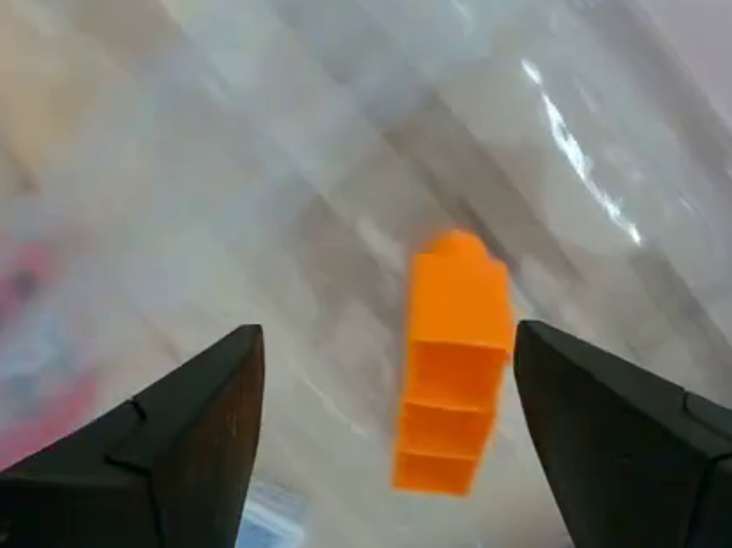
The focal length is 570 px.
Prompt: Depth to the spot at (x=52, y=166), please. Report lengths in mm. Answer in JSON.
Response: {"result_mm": 227}

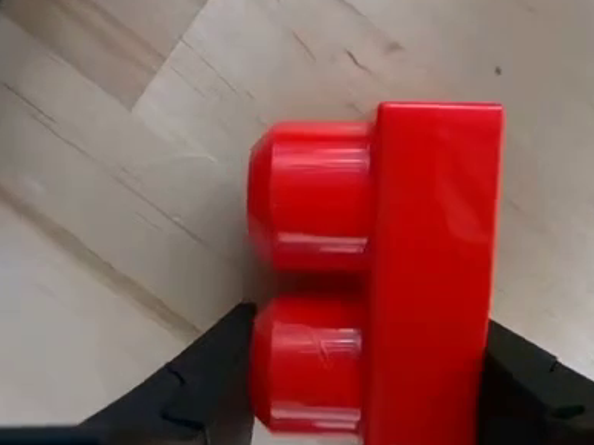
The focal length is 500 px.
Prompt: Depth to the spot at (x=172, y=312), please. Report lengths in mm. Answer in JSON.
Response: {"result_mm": 108}

